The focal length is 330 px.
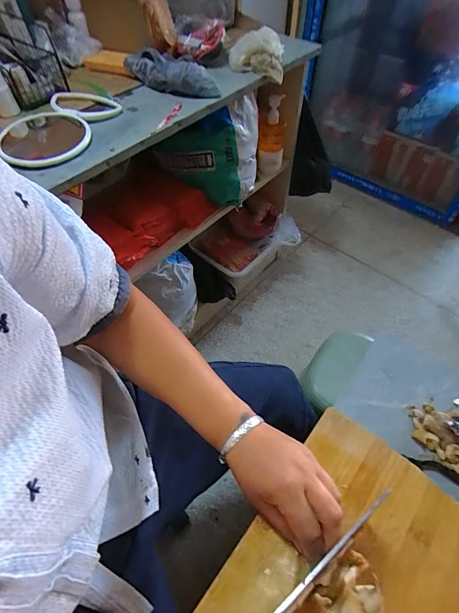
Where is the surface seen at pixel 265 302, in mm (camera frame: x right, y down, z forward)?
(148, -17, 1362)

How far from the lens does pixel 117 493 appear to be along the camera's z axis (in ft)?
1.019

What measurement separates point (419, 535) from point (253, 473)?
0.165 m

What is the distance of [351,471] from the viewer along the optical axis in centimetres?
33.5

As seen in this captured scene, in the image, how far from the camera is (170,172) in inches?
38.05

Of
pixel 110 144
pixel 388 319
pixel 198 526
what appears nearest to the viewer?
pixel 110 144

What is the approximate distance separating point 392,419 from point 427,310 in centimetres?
116.0

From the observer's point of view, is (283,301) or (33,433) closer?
(33,433)

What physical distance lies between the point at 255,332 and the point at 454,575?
1.015 meters

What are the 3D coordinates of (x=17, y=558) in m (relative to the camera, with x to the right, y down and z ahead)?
(-0.104, 0.124, 0.163)

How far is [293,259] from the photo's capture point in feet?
4.944

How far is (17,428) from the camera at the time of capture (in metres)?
0.189

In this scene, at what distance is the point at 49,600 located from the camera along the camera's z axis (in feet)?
0.703

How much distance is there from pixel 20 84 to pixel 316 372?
87.9 centimetres

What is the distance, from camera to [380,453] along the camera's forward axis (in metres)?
0.343

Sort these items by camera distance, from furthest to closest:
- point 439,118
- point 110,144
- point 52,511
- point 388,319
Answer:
1. point 439,118
2. point 388,319
3. point 110,144
4. point 52,511

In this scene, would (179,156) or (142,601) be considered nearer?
(142,601)

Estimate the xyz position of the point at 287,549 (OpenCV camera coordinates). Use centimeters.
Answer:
(5.3, 21.9, 30.0)

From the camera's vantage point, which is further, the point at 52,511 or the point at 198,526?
the point at 198,526

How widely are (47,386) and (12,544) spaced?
0.080m

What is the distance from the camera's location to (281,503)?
0.908 ft

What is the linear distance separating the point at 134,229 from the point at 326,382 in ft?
1.997

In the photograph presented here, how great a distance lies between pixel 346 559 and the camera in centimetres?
28.9
